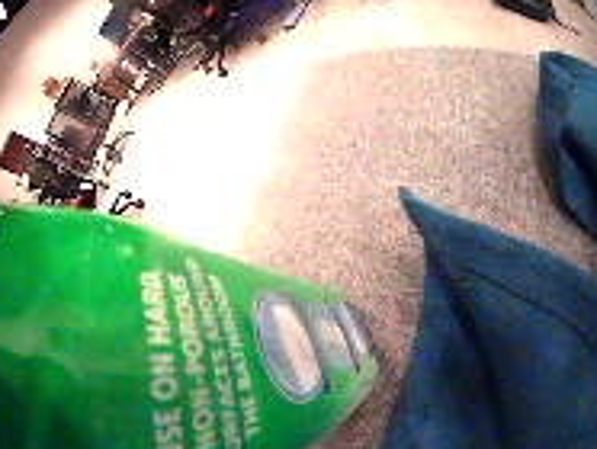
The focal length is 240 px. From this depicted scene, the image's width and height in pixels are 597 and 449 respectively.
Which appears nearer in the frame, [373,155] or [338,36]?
[373,155]

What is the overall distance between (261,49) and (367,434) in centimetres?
170.5

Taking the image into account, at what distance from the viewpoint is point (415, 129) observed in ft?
0.45

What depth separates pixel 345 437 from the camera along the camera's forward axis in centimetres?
9.6

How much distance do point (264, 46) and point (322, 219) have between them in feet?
5.25

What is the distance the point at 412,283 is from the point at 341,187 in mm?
69

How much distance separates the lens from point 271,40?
1.29 m

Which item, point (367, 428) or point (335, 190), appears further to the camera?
point (335, 190)

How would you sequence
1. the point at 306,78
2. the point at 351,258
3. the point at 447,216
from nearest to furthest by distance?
the point at 447,216, the point at 351,258, the point at 306,78

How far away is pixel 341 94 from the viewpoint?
17.6 cm

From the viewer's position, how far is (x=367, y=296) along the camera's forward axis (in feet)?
0.40

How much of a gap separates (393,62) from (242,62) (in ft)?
5.14

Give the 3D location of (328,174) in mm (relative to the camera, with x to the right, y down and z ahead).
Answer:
(20, -32, 159)

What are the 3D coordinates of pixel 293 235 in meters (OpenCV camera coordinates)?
(-0.003, 0.007, 0.156)

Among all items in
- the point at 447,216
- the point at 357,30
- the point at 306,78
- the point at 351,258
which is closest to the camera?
the point at 447,216

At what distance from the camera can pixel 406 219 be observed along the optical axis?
0.12 metres

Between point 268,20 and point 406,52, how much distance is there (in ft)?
6.12

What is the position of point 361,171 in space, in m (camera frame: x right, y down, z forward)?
(0.038, -0.031, 0.148)

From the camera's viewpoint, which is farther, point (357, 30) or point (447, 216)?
point (357, 30)

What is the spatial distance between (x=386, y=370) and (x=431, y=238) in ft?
0.21

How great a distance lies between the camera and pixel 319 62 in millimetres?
202

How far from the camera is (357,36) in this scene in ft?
3.08

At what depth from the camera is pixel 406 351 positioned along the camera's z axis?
102 mm
